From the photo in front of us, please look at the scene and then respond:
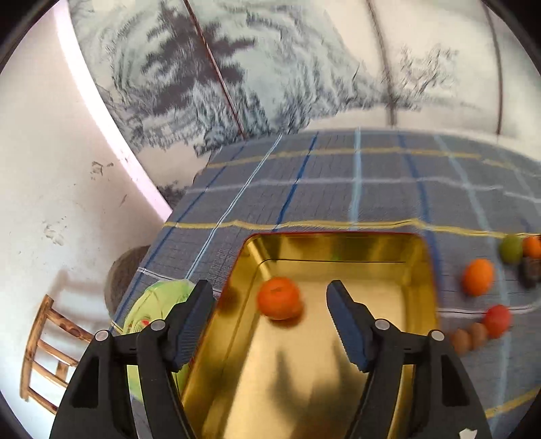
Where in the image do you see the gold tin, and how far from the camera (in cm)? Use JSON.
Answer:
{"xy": [338, 243], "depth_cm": 19.5}

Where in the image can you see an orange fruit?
[477, 277]

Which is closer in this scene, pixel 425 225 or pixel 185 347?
pixel 185 347

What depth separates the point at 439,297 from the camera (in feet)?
0.474

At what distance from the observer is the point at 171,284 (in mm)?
192

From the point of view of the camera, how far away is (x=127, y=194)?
777 millimetres

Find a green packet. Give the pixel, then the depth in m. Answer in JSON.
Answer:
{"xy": [159, 304], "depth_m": 0.171}

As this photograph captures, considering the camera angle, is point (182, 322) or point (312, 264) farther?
point (312, 264)

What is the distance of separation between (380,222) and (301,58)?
0.517m

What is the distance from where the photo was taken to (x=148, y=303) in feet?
0.555

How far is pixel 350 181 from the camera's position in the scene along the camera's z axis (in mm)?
314

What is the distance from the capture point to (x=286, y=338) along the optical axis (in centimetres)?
17.9

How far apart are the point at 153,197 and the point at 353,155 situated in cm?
89.7

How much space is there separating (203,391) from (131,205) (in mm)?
912

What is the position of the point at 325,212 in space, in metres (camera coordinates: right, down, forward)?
(0.077, -0.023, 0.278)

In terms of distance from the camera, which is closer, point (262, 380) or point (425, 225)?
point (262, 380)

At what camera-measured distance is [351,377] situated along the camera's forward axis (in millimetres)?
134

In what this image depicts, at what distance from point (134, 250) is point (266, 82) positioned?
806 millimetres

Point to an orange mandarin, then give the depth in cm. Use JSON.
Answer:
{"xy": [279, 298], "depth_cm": 17.4}

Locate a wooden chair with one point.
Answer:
(44, 351)

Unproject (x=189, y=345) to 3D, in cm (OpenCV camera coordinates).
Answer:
(-3.3, 4.8, 7.1)

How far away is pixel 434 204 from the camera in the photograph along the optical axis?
22.2 centimetres
